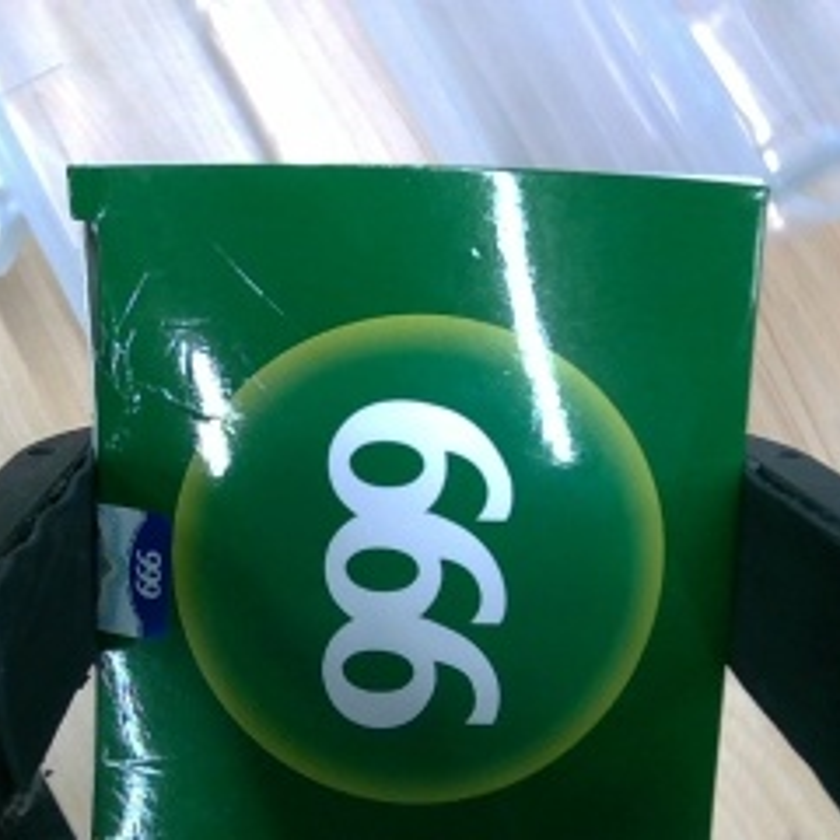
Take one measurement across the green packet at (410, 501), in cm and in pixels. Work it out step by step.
True size ≈ 7.0 cm
Edge pixels: (104, 500), (734, 503)
Size in the image = √((734 - 104)² + (503 - 500)²) = 630 px
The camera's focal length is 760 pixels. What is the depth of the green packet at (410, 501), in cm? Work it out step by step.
Distance from the camera = focal length · true size / size in the image = 760 · 7.0 / 630 = 8.4 cm
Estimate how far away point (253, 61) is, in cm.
32.7
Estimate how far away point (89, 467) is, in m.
0.085
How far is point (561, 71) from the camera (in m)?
0.328
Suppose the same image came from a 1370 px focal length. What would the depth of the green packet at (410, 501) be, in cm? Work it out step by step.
Distance from the camera = focal length · true size / size in the image = 1370 · 7.0 / 630 = 15.2 cm
